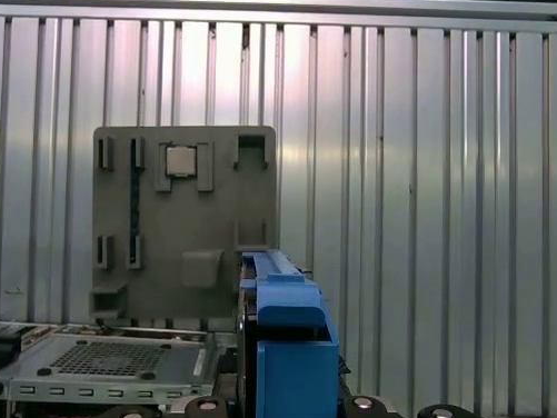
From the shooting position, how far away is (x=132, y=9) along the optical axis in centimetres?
50.6

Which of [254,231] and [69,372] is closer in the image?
[69,372]

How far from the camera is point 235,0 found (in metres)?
0.515

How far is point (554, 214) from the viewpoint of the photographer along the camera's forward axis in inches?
21.27

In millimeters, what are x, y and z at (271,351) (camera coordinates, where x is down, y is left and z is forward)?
(36, 2, 111)

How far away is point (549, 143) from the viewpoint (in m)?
0.543

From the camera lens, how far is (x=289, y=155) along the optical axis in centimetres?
51.7

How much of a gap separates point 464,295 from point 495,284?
4.0 cm

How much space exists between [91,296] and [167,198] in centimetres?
13.2

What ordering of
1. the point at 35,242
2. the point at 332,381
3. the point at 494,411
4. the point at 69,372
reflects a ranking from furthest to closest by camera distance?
the point at 494,411
the point at 35,242
the point at 69,372
the point at 332,381

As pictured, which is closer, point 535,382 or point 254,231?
point 254,231

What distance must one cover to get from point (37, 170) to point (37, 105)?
7.7 cm

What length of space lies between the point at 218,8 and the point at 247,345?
486 millimetres

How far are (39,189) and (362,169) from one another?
377mm

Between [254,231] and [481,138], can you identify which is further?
[481,138]

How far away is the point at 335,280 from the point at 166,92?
0.964 ft

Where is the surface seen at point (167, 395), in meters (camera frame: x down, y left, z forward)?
(0.140, 0.084, 0.328)

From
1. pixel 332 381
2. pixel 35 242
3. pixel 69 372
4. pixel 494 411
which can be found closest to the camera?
pixel 332 381

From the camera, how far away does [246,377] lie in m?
0.116

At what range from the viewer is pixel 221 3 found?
51.4 cm

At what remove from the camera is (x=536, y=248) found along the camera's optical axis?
537 millimetres

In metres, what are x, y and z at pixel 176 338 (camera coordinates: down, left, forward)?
(0.136, 0.107, 0.457)

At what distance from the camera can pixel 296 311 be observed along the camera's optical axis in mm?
114
